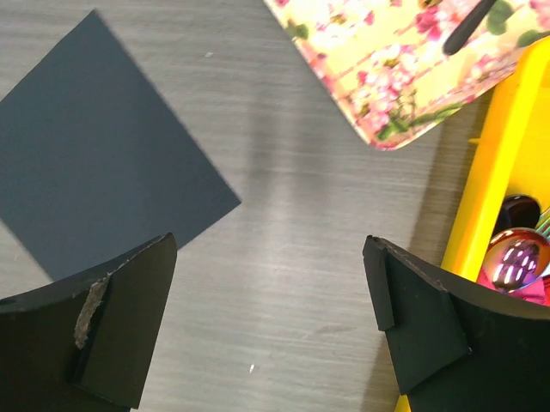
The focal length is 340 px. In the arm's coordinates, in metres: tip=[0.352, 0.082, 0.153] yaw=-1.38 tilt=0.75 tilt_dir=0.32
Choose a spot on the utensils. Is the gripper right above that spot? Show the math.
Utensils: pixel (515, 259)
Going straight down, the gripper lands at: (292, 206)
Offset right in the image ~ 0.155 m
Offset up in the image ~ -0.028 m
Image right, in the arm's axes = (cos(yaw), sin(yaw)) = (cos(-1.38), sin(-1.38)) = (0.190, -0.982)
Image up, in the arm's axes = (-sin(yaw), cos(yaw)) = (0.982, 0.190)
Move = offset right * image right + offset up * image up = 0.155 * (0.190, -0.982) + (-0.028) * (0.982, 0.190) = (0.002, -0.158) m
New position = tip + move = (0.352, 0.082) + (0.002, -0.158) = (0.354, -0.076) m
Length of the move = sqrt(0.002**2 + (-0.158)**2) = 0.158 m
Lined up (within 0.02 m)? 0.158 >= 0.02, so no
